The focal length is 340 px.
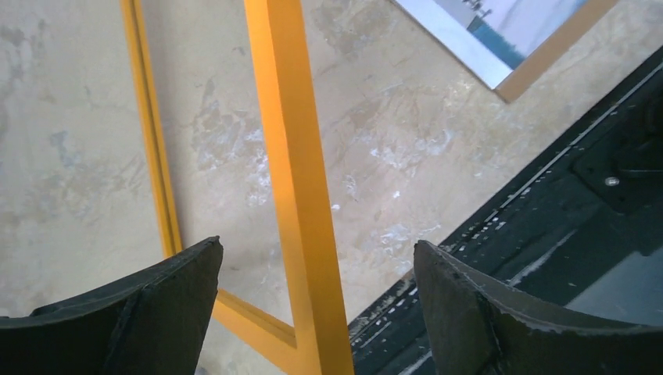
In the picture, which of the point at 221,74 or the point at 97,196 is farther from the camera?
the point at 97,196

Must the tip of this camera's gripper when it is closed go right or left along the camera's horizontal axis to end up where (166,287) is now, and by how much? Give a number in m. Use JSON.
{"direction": "left", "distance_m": 0.041}

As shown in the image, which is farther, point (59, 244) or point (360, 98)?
point (59, 244)

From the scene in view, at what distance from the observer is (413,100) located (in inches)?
14.75

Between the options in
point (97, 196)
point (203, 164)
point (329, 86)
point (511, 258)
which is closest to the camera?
point (511, 258)

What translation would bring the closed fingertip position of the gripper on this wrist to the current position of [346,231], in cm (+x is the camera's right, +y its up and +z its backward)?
(2.0, -2.3, -24.0)

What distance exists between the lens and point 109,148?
45.5cm

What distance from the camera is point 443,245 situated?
36.7 centimetres

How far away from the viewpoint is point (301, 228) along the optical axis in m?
0.15

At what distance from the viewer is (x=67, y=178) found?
0.47 meters

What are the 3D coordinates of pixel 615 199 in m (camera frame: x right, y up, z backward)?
(0.280, -0.009, -0.333)

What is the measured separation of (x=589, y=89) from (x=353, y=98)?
0.24m

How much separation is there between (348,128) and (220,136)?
0.16 metres

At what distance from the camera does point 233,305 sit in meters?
0.27

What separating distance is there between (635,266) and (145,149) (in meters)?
0.58

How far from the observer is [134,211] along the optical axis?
1.462 ft

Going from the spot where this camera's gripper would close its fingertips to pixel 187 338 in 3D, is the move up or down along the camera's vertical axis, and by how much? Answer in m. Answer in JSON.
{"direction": "down", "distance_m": 0.025}

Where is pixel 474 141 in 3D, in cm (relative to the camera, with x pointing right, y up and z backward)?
(14.9, 5.4, -36.2)

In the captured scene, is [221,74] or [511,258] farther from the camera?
[221,74]

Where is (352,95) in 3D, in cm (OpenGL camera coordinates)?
(1.8, 11.0, -38.9)

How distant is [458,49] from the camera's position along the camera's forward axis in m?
0.36

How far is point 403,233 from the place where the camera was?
0.38m

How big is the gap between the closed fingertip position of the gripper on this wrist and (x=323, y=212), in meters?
0.02

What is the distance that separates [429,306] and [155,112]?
0.42 metres

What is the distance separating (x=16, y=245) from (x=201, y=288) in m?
0.56

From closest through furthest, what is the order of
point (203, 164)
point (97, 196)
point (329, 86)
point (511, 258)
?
1. point (511, 258)
2. point (329, 86)
3. point (203, 164)
4. point (97, 196)

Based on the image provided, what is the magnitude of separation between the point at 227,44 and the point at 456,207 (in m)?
0.34
